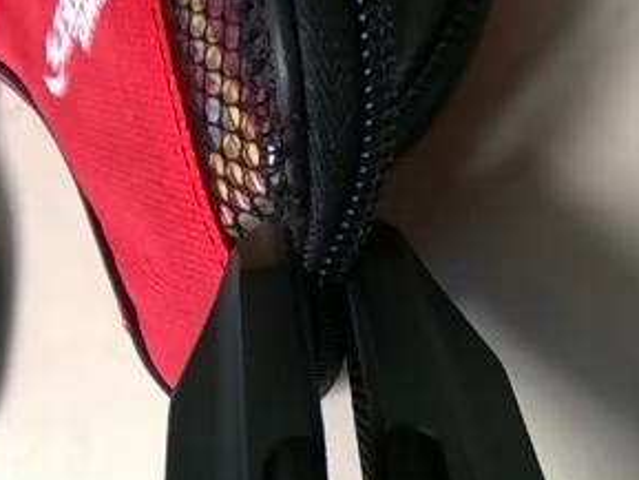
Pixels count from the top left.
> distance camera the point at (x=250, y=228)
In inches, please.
Maybe 4.7 inches.
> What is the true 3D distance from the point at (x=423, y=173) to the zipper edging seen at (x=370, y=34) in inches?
2.8 inches or so.
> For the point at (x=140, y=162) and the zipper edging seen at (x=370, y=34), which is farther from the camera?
the point at (x=140, y=162)
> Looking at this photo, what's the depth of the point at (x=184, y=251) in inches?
Roughly 6.3 inches.
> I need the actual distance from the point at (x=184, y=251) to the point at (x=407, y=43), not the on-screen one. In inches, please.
approx 2.3 inches
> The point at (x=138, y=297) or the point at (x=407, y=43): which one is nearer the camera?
The point at (x=407, y=43) is in front.
